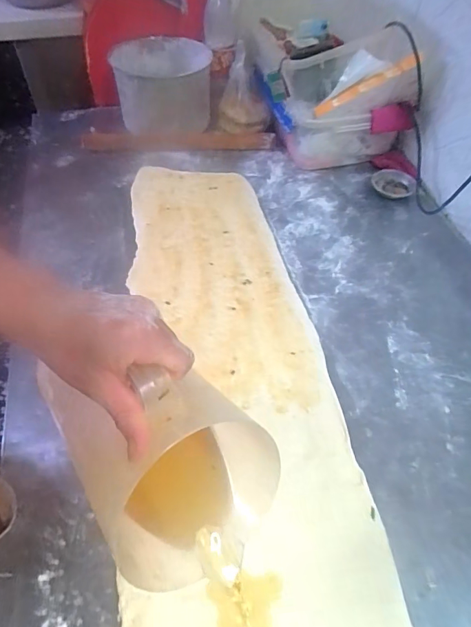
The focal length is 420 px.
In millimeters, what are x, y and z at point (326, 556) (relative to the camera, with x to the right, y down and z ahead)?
(97, 261, 450)

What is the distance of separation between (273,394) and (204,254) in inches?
11.32

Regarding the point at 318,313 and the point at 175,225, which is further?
the point at 175,225

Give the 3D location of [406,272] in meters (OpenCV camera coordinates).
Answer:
(0.287, -0.069, 0.705)

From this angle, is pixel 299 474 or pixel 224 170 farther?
pixel 224 170

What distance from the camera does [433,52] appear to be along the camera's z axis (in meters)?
0.713

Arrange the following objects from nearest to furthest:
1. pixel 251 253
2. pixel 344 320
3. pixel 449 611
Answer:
pixel 449 611 → pixel 344 320 → pixel 251 253

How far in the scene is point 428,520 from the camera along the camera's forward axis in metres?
0.472

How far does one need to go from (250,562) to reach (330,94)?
73.2 centimetres

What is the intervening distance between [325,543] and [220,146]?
0.783 meters

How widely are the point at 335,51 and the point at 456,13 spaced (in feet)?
0.626

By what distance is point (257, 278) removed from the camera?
691 millimetres

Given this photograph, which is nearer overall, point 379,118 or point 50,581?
point 50,581

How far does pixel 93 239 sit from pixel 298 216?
0.375 meters

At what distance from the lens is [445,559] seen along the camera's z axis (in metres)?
0.447

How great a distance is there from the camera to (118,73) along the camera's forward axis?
85.0cm

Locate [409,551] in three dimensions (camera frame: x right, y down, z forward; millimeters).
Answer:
(187, 255, 451)

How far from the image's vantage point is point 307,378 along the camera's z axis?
576 millimetres

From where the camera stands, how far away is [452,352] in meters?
0.608

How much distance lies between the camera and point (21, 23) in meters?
1.382

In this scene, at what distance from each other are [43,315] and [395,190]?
730 mm

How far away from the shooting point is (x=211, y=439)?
39.1cm

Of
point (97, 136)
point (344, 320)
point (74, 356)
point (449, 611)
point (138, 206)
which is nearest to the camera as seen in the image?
point (74, 356)
